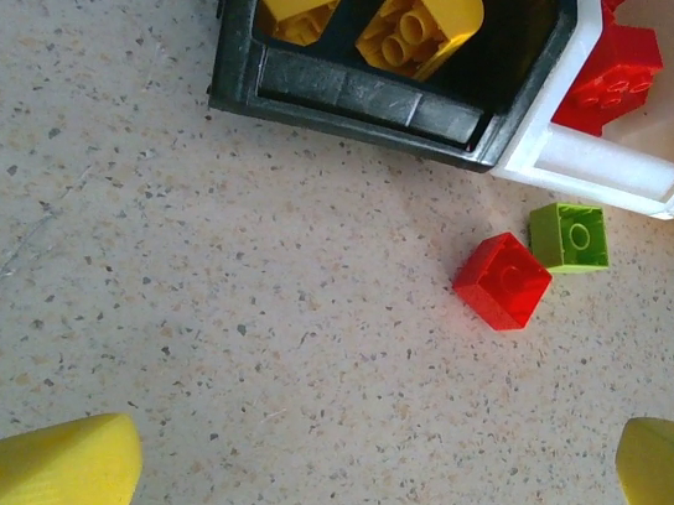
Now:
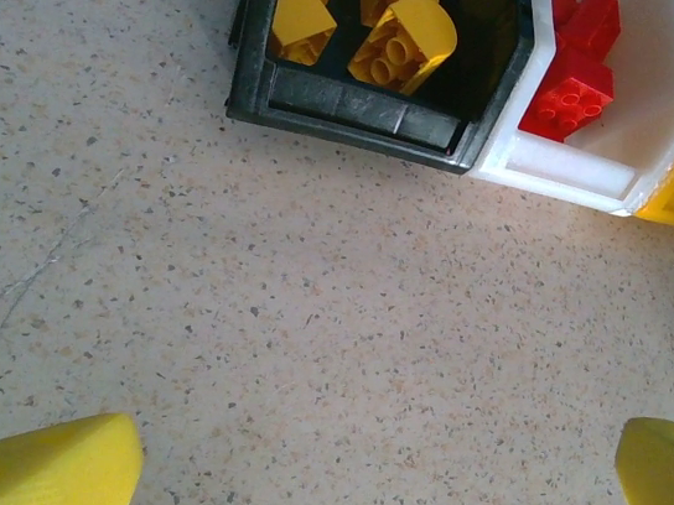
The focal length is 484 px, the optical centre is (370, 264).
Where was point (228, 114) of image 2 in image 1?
[211, 103]
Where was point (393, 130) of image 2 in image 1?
[405, 123]
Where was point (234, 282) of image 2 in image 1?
[219, 297]
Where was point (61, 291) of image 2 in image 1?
[17, 309]
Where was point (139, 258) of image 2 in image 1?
[109, 269]
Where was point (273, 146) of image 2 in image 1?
[267, 138]
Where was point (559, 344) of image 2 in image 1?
[584, 361]
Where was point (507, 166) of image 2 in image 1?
[536, 164]
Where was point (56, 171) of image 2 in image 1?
[12, 169]
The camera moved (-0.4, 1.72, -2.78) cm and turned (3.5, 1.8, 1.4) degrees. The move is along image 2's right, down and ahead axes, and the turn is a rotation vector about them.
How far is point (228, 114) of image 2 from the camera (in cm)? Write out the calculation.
In image 1: (211, 103)
Lens distortion: small
Corrected for the turn = (211, 103) rotated by (-3.5, -1.8, -1.4) degrees = (193, 138)
Disparity in x = 193 − 228 = -35 px
Pixels from centre = 193 − 370 = -177 px
Depth = (focal length × move right − pixels from centre × move ahead) / disparity = (484 × (-0.4) − (-177) × (-2.78)) / (-35) = (-193.6 − 492.06) / (-35) = -685.66 / (-35) = 19.6 cm
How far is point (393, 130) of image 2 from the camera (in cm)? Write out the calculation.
In image 1: (405, 123)
Lens distortion: small
Corrected for the turn = (405, 123) rotated by (-3.5, -1.8, -1.4) degrees = (386, 154)
Disparity in y = 154 − 130 = 24 px
Pixels from centre = 154 − 264 = -110 px
Depth = (focal length × move down − pixels from centre × move ahead) / disparity = (484 × 1.72 − (-110) × (-2.78)) / 24 = (832.48 − 305.8) / 24 = 526.68 / 24 = 21.9 cm
